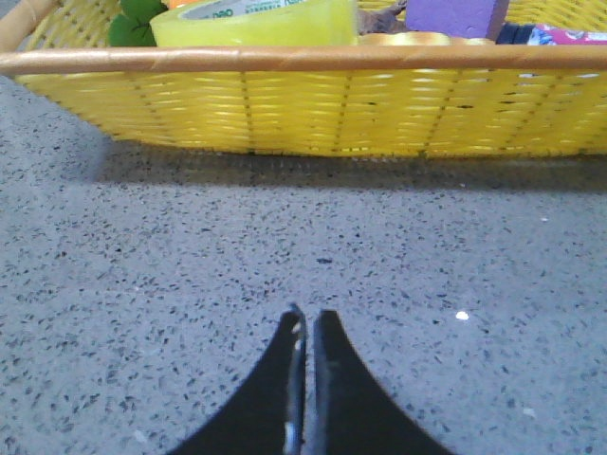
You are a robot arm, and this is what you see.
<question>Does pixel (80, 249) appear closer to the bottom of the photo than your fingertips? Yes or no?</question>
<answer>No</answer>
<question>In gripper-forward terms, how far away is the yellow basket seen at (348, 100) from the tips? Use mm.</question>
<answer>113</answer>
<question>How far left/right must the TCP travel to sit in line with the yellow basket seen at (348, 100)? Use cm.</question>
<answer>right: 1.9</answer>
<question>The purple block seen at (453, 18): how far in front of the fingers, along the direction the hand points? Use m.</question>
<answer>0.259</answer>
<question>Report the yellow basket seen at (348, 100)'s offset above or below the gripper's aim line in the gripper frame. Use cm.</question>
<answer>up: 4.7</answer>
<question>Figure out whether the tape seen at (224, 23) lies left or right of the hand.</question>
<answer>left</answer>
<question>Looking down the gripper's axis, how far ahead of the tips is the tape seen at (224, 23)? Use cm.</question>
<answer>14.0</answer>
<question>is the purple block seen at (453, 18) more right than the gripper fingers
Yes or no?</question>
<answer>Yes</answer>
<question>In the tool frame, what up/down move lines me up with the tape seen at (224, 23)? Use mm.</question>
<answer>up: 79</answer>
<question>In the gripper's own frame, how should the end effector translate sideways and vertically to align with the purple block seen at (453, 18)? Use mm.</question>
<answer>right: 107, up: 87</answer>
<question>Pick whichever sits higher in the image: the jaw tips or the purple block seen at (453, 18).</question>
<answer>The purple block seen at (453, 18)</answer>
